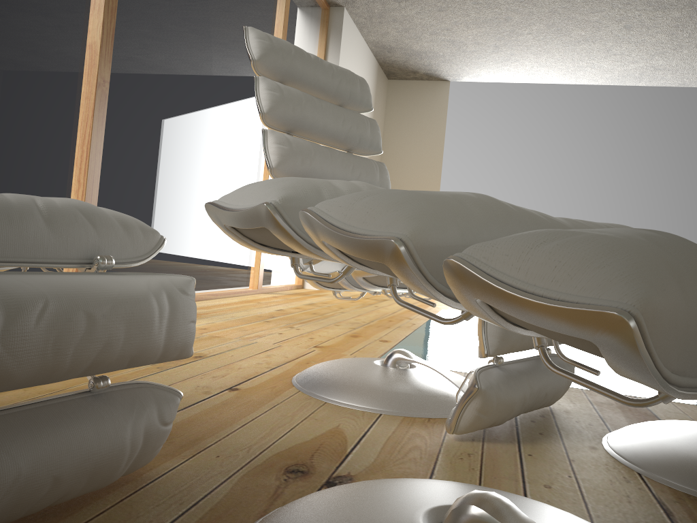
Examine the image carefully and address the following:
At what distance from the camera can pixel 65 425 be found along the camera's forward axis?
2.36ft

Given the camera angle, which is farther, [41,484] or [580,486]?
[580,486]

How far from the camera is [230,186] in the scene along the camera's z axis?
3702 millimetres

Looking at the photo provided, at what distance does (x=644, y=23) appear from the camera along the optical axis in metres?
4.95

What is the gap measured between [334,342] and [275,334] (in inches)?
9.8

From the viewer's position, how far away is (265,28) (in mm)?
4005

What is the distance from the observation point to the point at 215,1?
3.31 metres

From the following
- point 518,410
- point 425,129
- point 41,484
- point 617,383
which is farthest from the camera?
point 425,129

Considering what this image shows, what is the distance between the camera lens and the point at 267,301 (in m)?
3.75

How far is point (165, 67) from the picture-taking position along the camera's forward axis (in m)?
2.90

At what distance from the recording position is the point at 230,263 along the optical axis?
3.80 meters

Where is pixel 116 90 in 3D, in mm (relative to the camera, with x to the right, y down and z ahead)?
(-986, -649, 2559)

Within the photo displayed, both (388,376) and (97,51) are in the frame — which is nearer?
(388,376)

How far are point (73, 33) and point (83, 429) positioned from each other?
1.99 meters

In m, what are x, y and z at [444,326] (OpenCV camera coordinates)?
(0.52, 0.45, 3.29)

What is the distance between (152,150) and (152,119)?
14 centimetres

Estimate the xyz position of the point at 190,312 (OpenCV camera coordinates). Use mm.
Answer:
(-224, 98, 856)

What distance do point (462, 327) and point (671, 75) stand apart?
4.43 meters

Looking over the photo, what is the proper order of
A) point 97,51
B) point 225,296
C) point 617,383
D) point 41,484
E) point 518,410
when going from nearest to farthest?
1. point 41,484
2. point 518,410
3. point 617,383
4. point 97,51
5. point 225,296

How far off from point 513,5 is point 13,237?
4881 millimetres

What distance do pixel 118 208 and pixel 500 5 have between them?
11.9ft

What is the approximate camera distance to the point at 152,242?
0.91m

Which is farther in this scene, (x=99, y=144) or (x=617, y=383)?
(x=99, y=144)
